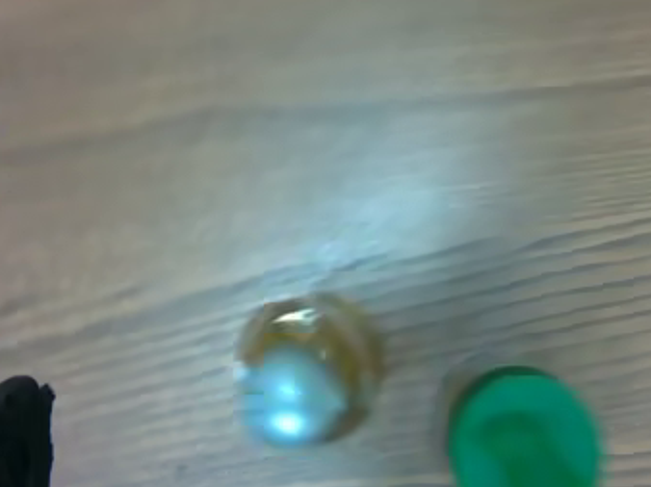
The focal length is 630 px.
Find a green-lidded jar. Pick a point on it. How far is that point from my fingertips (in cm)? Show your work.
Where the fingertips would meet: pixel (380, 413), depth ≈ 9.5 cm
Green-lidded jar: pixel (522, 435), depth ≈ 26.6 cm
Ahead = object depth - fingertip depth = 26.6 - 9.5 = 17.1 cm
Right of the fingertips ≈ 6.0 cm
Down from the fingertips ≈ 7.3 cm
Total distance = sqrt(ahead^2 + right^2 + down^2) = sqrt(17.1^2 + 6.0^2 + 7.3^2) = 19.5 cm
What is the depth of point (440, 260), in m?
0.36
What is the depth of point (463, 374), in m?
0.35
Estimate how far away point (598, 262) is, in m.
0.36
